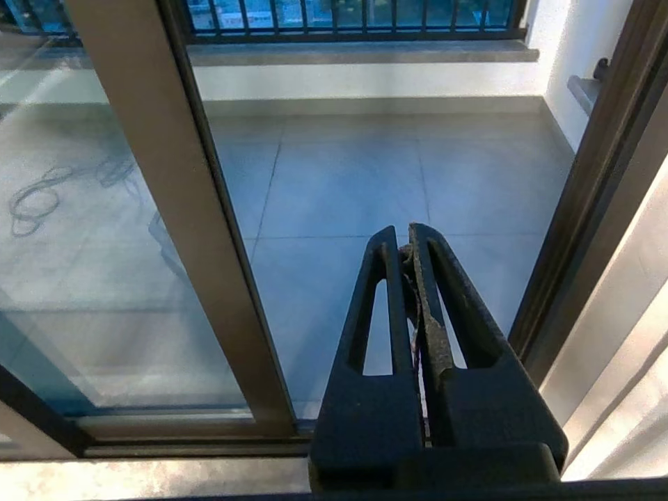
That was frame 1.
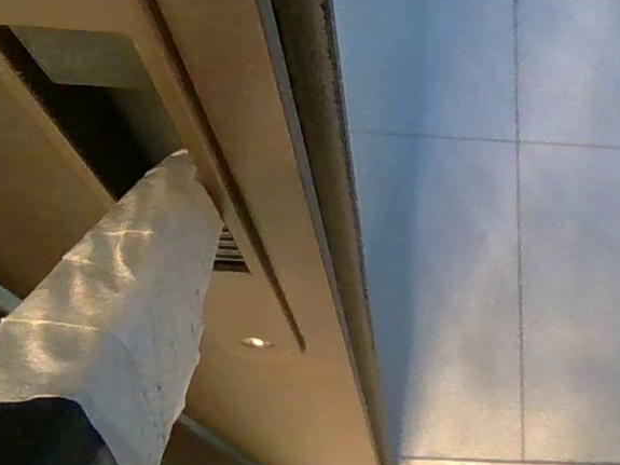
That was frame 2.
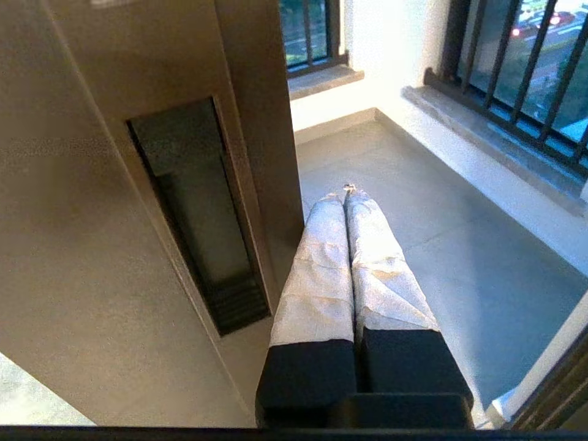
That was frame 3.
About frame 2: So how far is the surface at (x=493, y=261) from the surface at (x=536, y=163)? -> The vector from the surface at (x=493, y=261) to the surface at (x=536, y=163) has a length of 8.8in.
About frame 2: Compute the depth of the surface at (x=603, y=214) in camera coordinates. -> The range from the camera to the surface at (x=603, y=214) is 49.2in.
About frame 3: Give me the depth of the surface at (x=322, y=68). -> In camera coordinates, the surface at (x=322, y=68) has a depth of 76.6in.
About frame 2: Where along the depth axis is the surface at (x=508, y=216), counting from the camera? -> The camera sees the surface at (x=508, y=216) at a depth of 50.0in.
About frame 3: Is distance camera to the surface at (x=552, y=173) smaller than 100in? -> yes
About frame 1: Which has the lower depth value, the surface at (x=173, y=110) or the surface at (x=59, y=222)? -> For the surface at (x=173, y=110) versus the surface at (x=59, y=222), closer to the camera is the surface at (x=173, y=110).
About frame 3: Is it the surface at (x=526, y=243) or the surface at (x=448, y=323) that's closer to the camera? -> Of the surface at (x=526, y=243) and the surface at (x=448, y=323), the camera is closer to the surface at (x=448, y=323).
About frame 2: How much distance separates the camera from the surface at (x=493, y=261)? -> The surface at (x=493, y=261) is at a depth of 48.8in.
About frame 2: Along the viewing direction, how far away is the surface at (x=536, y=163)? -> Relative to the camera, the surface at (x=536, y=163) sits at a depth of 51.4in.
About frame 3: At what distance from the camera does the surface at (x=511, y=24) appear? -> The surface at (x=511, y=24) appears at a camera distance of 53.4in.
